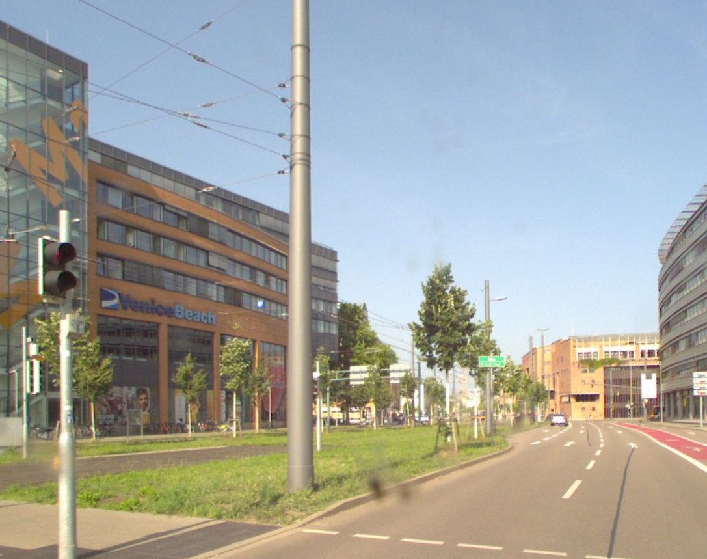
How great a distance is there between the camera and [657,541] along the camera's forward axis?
6.77 meters

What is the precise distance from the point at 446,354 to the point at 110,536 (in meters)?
13.7

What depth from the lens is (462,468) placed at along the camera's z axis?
15.3 metres

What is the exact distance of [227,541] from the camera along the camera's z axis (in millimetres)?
6867

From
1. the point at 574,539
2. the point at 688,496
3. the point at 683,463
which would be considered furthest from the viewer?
the point at 683,463

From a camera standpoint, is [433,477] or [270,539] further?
[433,477]

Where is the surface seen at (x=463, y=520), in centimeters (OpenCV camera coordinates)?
(153, 325, 816)

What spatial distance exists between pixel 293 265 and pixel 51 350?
1981 centimetres

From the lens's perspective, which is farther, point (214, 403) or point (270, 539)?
point (214, 403)

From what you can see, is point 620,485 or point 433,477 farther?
point 433,477

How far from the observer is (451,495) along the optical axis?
1065 centimetres

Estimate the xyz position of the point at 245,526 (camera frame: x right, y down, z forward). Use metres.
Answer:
(-1.38, 3.11, 7.74)

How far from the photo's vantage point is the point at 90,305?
5595 cm

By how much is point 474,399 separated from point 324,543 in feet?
80.9

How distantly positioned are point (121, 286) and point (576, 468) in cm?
5094

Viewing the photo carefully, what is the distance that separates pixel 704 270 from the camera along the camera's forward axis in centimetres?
6900

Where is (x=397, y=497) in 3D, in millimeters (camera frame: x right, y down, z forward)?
(772, 3694, 10383)

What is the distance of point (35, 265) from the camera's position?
6390 millimetres

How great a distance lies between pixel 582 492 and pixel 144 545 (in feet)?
25.7

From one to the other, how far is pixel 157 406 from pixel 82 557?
57.1 metres

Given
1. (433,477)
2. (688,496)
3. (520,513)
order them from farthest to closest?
(433,477)
(688,496)
(520,513)

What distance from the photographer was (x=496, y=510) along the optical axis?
9.02 m

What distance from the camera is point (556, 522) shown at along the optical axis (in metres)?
8.03
